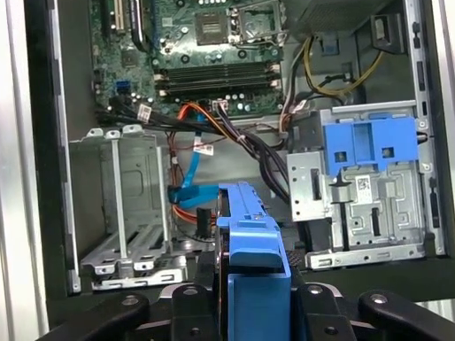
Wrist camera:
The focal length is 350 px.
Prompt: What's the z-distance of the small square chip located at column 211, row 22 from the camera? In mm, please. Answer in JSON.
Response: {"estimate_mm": 459}

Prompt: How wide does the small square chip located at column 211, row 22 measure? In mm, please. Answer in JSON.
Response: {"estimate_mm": 40}

